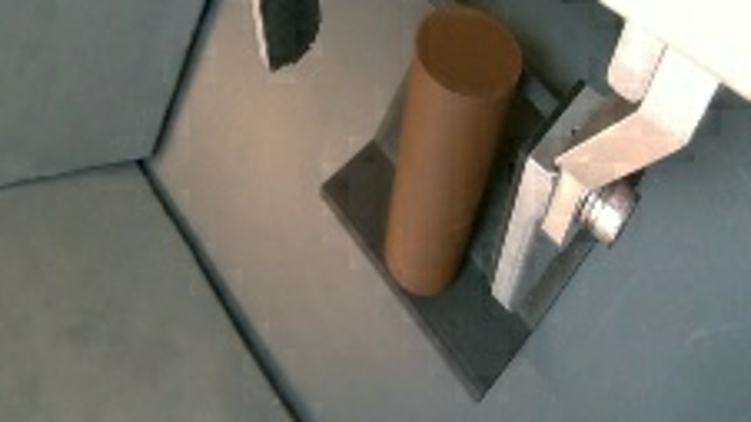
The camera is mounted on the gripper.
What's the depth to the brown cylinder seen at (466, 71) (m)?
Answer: About 0.187 meters.
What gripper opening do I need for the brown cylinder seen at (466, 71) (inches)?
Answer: About 1.4 inches.
